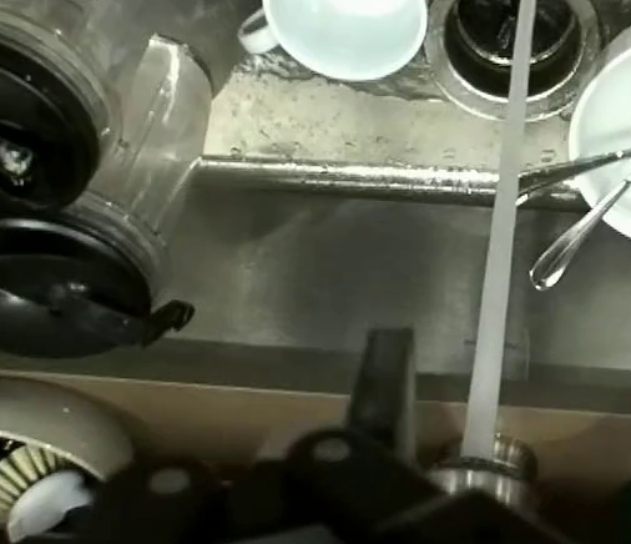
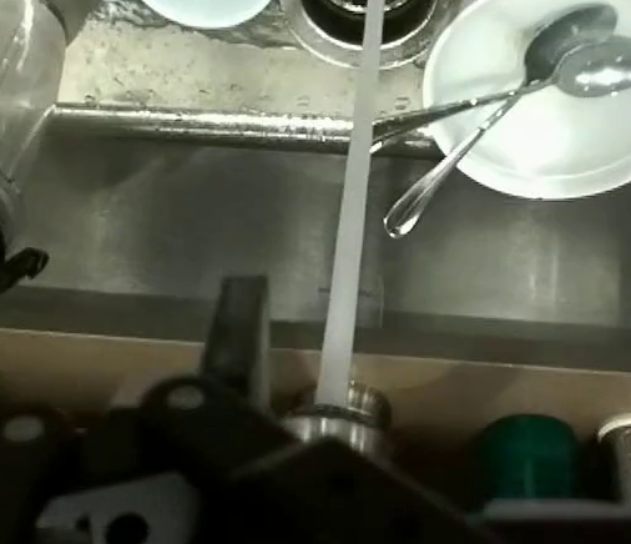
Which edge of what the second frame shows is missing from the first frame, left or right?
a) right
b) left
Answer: a
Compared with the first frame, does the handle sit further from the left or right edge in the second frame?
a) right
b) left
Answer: a
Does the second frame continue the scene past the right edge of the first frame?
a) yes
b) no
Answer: a
